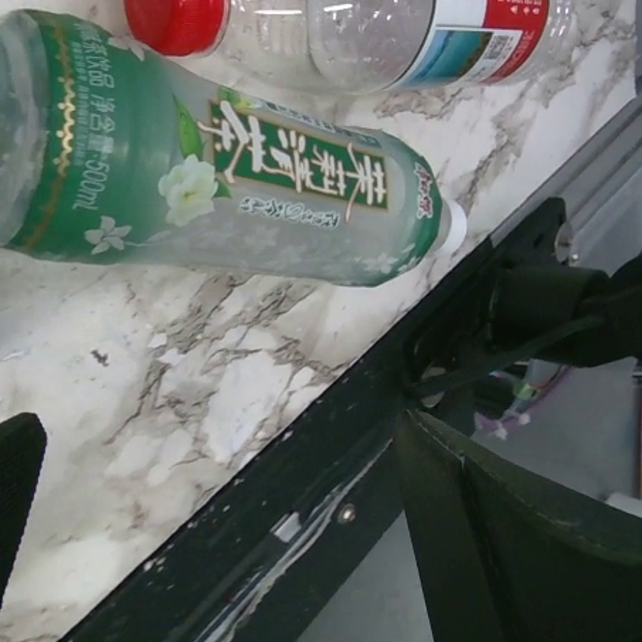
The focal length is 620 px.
So is the bottle at (138, 166) left of the fingers, or right of them? I'm going with left.
Along the gripper's pointing direction, how far is the fingertip plane from the bottle at (138, 166)? A rough figure will do. The bottle at (138, 166) is 0.05 m ahead.
